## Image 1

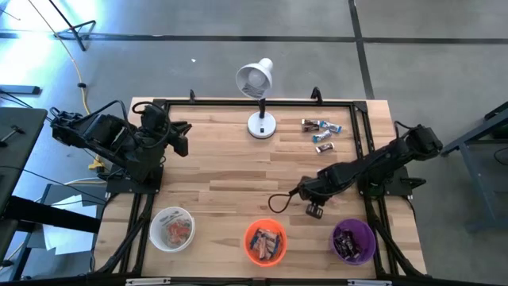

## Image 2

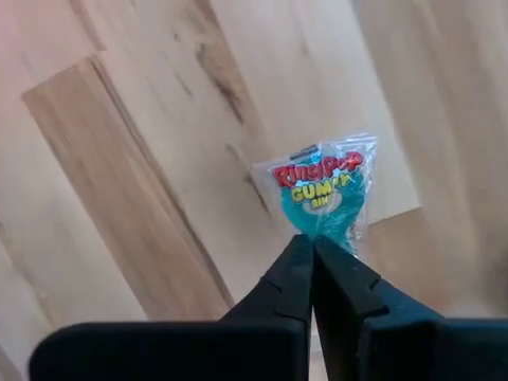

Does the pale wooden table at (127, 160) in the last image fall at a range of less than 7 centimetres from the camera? no
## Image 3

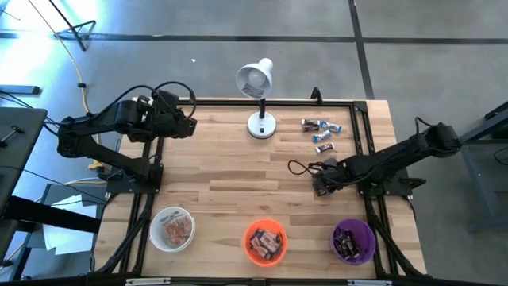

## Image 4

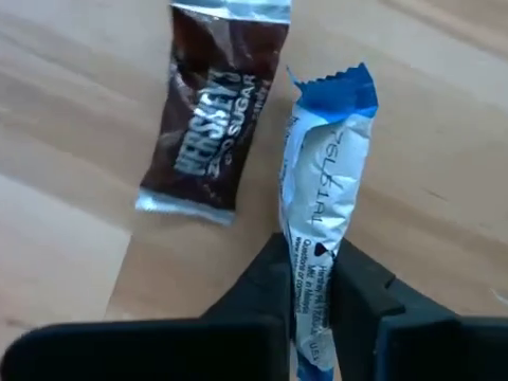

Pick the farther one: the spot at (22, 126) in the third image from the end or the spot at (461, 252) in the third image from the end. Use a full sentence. Of the spot at (22, 126) in the third image from the end and the spot at (461, 252) in the third image from the end, the more remote from the camera is the spot at (22, 126) in the third image from the end.
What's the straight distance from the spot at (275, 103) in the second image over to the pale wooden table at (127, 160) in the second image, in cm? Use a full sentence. Going straight from the spot at (275, 103) in the second image to the pale wooden table at (127, 160) in the second image covers 6.6 centimetres.
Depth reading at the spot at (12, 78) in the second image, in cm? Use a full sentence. The camera is separated from the spot at (12, 78) in the second image by 14.6 centimetres.
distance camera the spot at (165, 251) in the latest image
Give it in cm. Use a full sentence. As far as I can tell, the spot at (165, 251) in the latest image is 12.6 centimetres from the camera.
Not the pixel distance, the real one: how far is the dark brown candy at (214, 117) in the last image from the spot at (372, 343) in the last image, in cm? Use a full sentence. The real-world distance between the dark brown candy at (214, 117) in the last image and the spot at (372, 343) in the last image is approximately 7.2 centimetres.
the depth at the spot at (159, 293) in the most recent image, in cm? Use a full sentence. The range from the camera to the spot at (159, 293) in the most recent image is 13.0 centimetres.
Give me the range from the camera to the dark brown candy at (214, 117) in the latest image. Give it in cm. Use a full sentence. From the lens, the dark brown candy at (214, 117) in the latest image is about 10.2 centimetres away.
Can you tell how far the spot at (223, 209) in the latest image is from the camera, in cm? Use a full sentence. The distance between the camera and the spot at (223, 209) in the latest image comes out to 11.6 centimetres.
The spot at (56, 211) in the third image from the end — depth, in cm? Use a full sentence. The spot at (56, 211) in the third image from the end has a depth from the camera of 16.0 centimetres.
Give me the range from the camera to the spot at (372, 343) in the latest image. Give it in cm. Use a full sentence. The image puts the spot at (372, 343) in the latest image at a depth of 6.0 centimetres.
